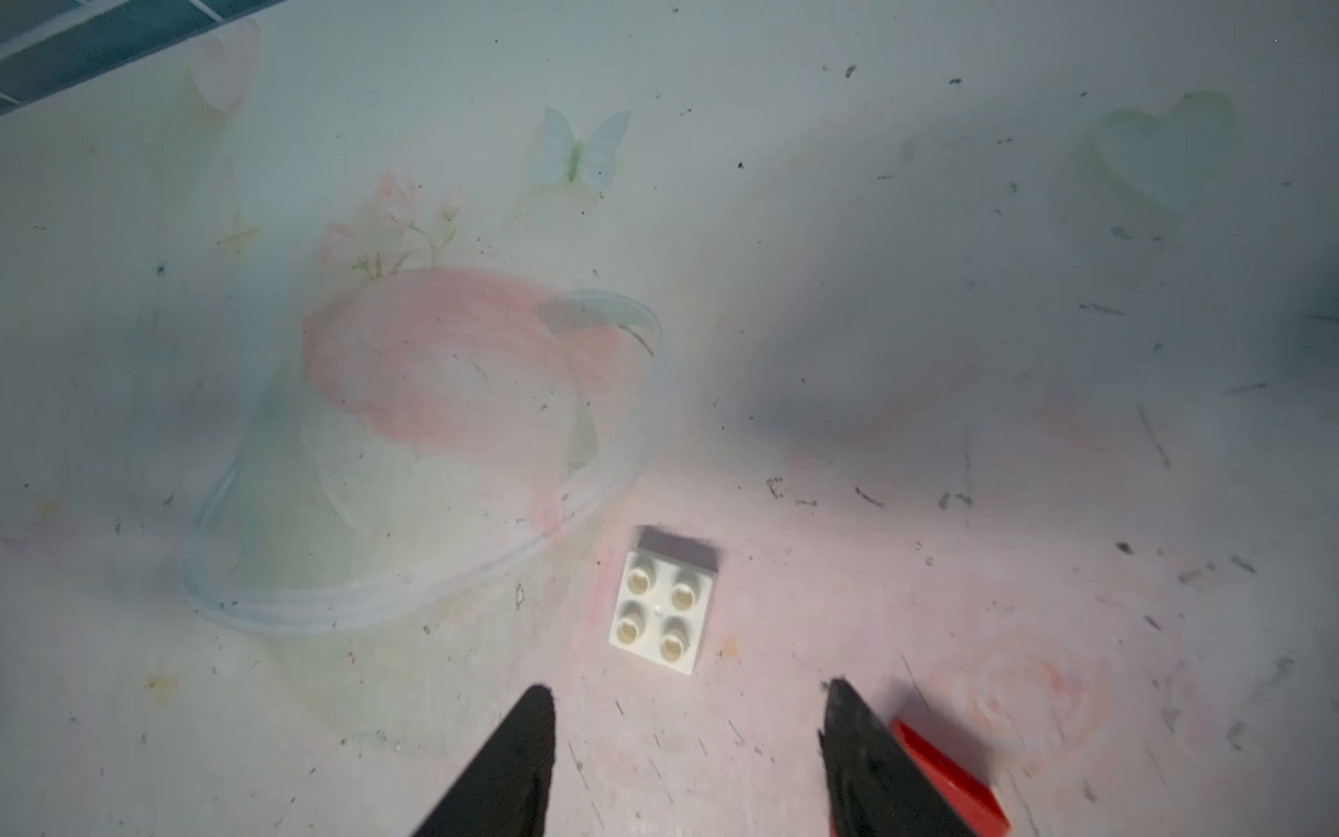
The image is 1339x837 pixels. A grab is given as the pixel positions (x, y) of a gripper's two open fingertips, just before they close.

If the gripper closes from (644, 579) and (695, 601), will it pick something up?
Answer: No

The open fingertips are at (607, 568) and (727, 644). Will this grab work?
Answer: Yes

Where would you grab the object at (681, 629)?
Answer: [[598, 580], [741, 633]]

